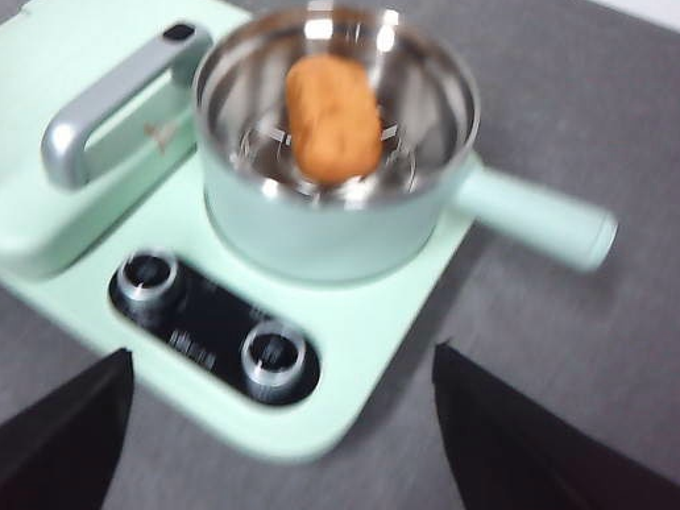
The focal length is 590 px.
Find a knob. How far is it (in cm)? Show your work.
Location: (274, 344)
Edges: (273, 320), (273, 399)
Apparent size = 399 - 320 = 79 px
Physical size ≈ 4.1 cm
Depth = focal length * physical size / apparent size = 590 * 4.1 / 79 = 30.6 cm
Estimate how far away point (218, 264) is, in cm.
36.3
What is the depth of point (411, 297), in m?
0.35
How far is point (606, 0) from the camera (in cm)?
61.8
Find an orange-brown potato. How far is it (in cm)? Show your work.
Location: (332, 112)
Edges: (289, 124), (378, 112)
Apparent size = sqrt((378 - 289)^2 + (124 - 112)^2) = 90 px
Physical size ≈ 5.2 cm
Depth = focal length * physical size / apparent size = 590 * 5.2 / 90 = 34.1 cm
